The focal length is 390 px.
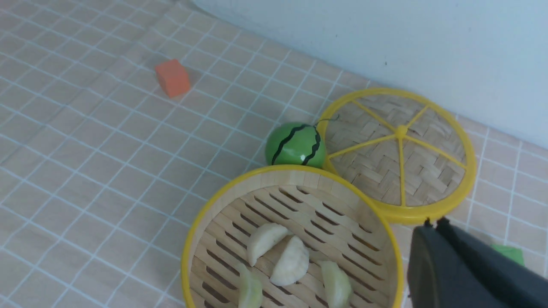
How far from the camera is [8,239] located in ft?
1.53

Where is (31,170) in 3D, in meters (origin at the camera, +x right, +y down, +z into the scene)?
(-0.336, 0.012, 0.524)

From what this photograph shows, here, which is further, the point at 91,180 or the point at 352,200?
the point at 91,180

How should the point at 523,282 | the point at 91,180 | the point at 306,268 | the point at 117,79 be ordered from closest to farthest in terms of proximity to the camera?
1. the point at 523,282
2. the point at 306,268
3. the point at 91,180
4. the point at 117,79

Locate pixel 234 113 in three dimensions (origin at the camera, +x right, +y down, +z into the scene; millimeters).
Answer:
(-73, -72, 589)

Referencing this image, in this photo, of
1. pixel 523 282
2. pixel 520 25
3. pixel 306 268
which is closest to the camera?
pixel 523 282

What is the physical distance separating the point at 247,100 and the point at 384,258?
0.32m

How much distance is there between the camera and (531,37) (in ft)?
1.56

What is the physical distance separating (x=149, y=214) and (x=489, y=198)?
1.458ft

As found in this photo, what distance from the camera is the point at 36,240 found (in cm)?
46.8

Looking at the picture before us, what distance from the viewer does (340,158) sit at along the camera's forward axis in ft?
1.67

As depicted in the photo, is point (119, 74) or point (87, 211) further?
point (119, 74)

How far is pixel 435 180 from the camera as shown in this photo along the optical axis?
50.4 centimetres

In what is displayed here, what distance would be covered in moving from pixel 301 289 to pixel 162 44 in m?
0.48

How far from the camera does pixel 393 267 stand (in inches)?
15.71

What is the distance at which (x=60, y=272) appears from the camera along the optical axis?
0.45 meters

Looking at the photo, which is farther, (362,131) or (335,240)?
(362,131)

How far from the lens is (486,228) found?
0.49 metres

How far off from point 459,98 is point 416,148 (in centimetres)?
13.4

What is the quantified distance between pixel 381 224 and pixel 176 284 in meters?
0.24

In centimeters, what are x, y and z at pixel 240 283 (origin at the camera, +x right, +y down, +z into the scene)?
(-4.3, 12.7, 40.5)

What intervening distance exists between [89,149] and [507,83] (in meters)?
0.59

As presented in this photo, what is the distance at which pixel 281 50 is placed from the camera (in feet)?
2.21
